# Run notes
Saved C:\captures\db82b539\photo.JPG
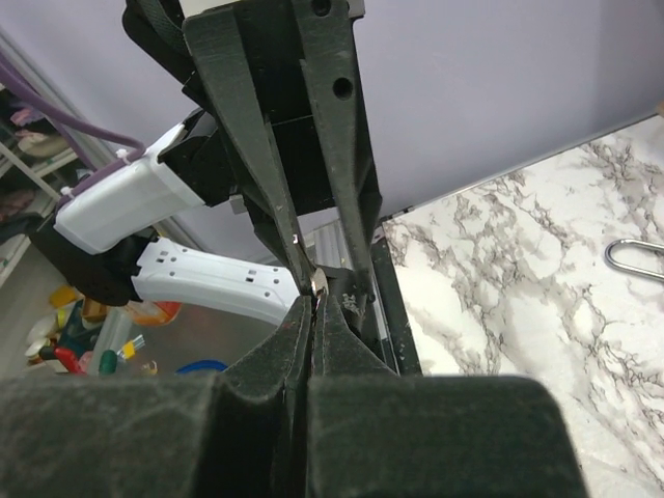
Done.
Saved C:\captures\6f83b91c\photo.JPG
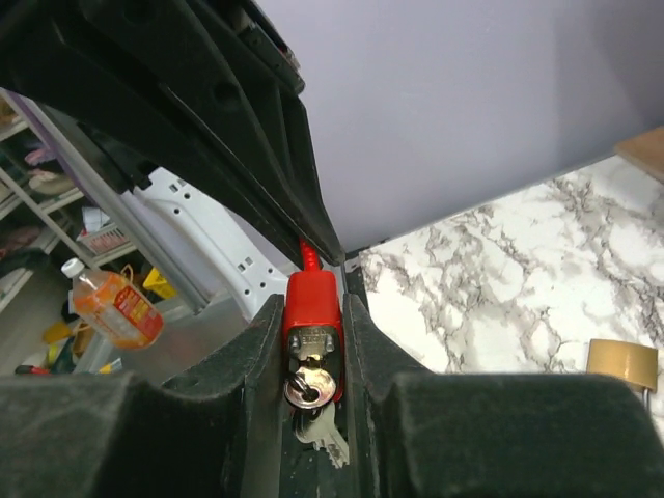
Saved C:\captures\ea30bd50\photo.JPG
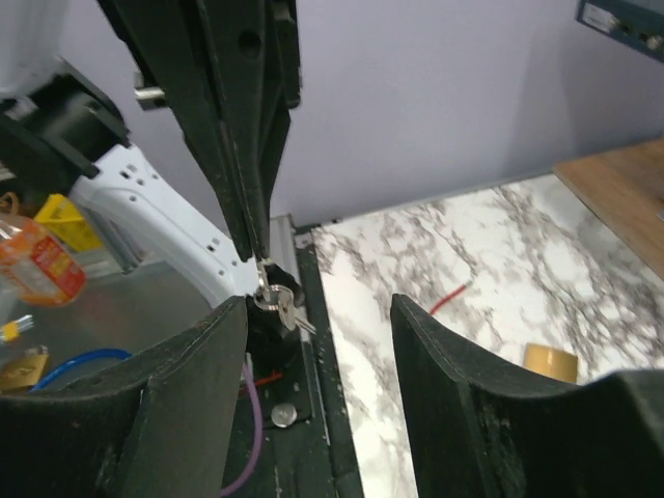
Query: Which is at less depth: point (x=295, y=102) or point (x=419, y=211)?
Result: point (x=295, y=102)
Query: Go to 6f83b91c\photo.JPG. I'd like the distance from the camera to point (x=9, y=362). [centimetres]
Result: 221.8
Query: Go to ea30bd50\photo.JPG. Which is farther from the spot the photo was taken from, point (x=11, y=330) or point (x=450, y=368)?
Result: point (x=11, y=330)
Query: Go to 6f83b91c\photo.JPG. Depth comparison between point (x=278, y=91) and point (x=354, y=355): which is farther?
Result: point (x=278, y=91)
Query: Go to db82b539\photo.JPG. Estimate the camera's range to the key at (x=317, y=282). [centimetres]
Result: 15.1
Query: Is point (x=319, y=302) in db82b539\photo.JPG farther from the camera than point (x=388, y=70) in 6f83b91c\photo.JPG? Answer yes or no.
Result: no
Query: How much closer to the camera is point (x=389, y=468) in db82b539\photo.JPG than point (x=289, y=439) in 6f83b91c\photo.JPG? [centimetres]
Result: 46.8
